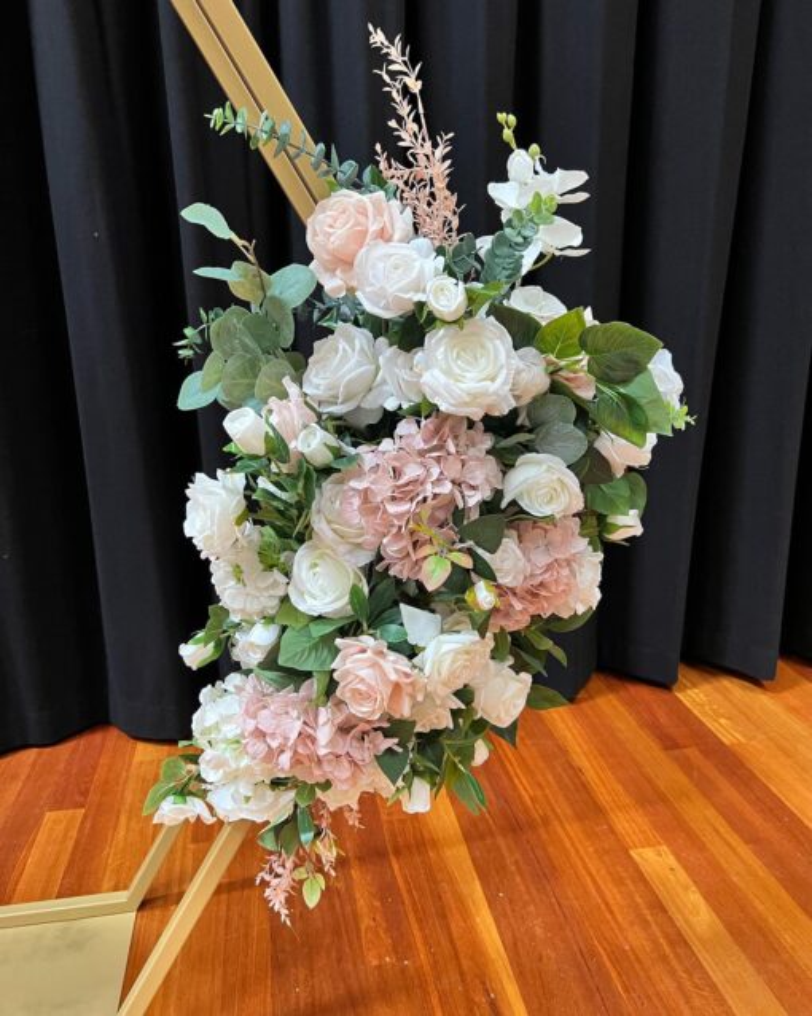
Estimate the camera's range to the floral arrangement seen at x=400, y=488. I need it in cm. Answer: 109.2 centimeters
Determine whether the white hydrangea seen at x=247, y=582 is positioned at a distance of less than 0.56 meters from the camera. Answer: No
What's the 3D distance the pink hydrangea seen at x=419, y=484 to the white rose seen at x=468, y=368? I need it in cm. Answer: 12.0 centimeters
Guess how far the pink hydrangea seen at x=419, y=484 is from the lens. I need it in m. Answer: 1.093 meters
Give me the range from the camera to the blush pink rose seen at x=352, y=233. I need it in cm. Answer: 110.8 centimeters
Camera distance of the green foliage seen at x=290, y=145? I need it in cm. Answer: 115.6 centimeters
